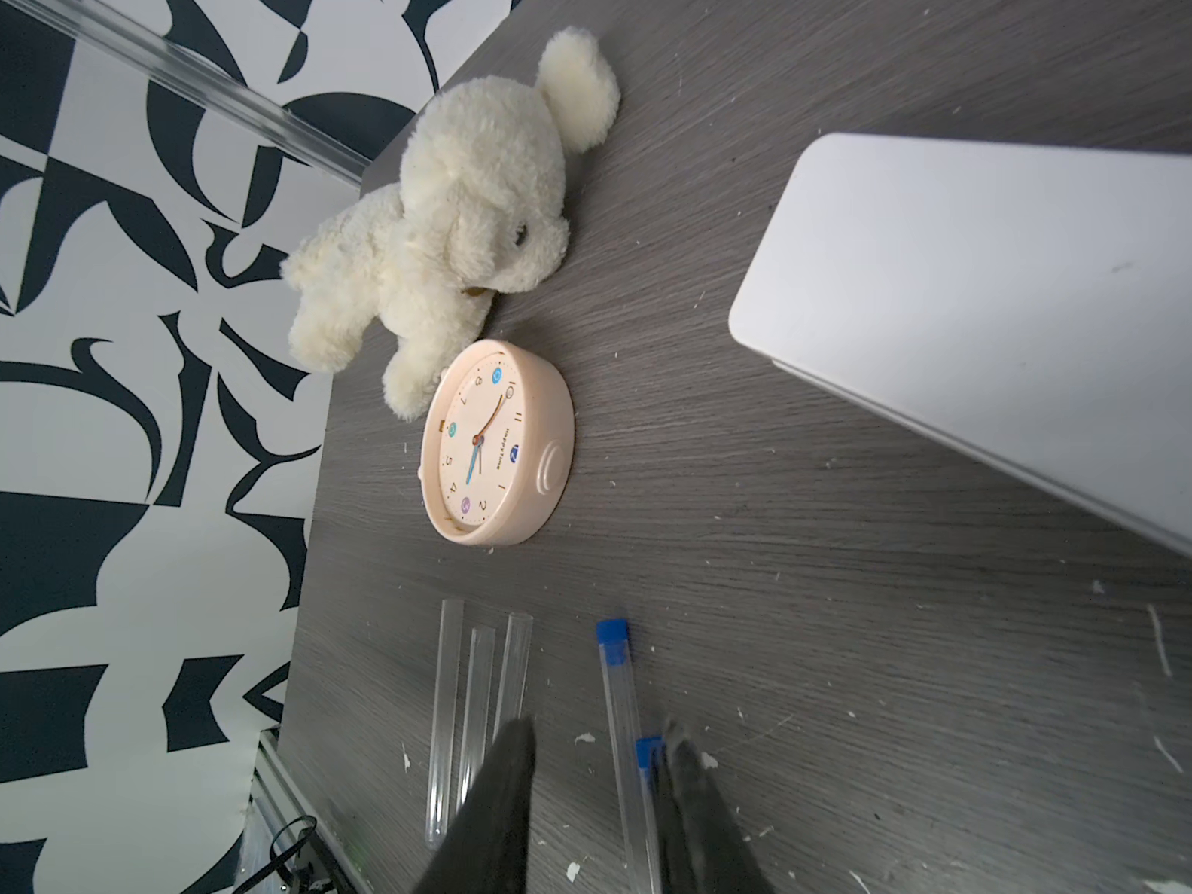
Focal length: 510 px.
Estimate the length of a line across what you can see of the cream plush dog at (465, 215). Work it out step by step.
True size: about 27.2 cm
Endpoints: (323, 371), (606, 61)
Size in the image = sqrt((606 - 323)^2 + (371 - 61)^2) = 420 px
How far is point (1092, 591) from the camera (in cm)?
14.5
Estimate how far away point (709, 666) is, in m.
0.23
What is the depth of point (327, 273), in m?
0.34
